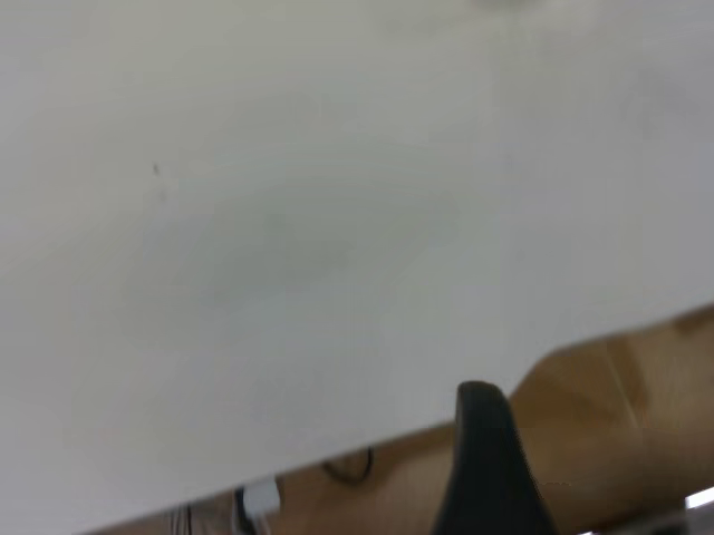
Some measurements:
**Question:** Where along the depth axis is the surface at (x=340, y=231), counting from the camera? Round it. Spell it out.
**Answer:** forty-nine centimetres

**Question:** The surface at (x=169, y=489) vs the surface at (x=73, y=58): is the first one nearer the camera?
**Answer:** yes

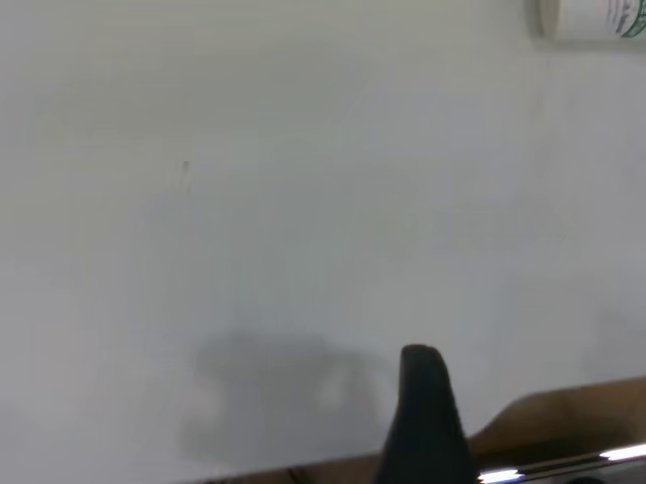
**Question:** Where along the depth axis is the surface at (x=450, y=192), counting from the camera? Round it. Spell it out.
**Answer:** forty-eight centimetres

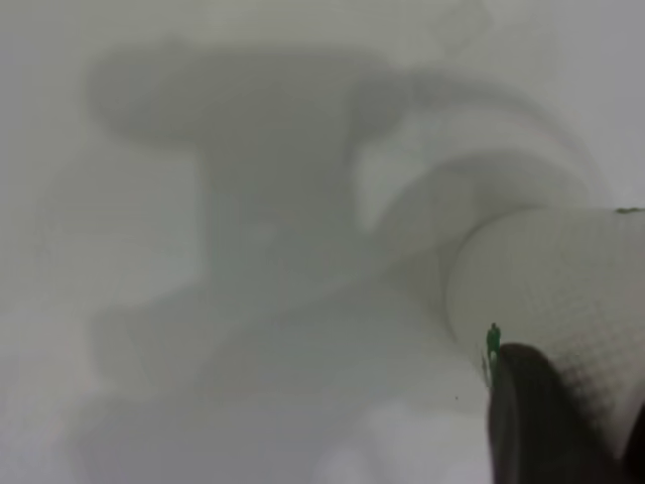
**Question:** Where along the depth axis is the surface at (x=389, y=139), counting from the camera? Round it. Spell it out.
**Answer:** twenty-one centimetres

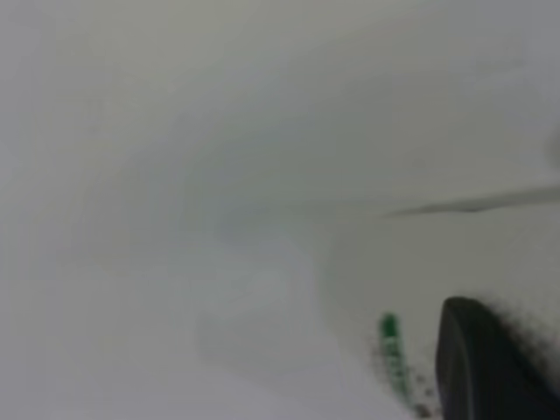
**Question:** Where along the depth axis is the surface at (x=20, y=144), counting from the camera? Round it. Spell it out.
**Answer:** thirty-seven centimetres

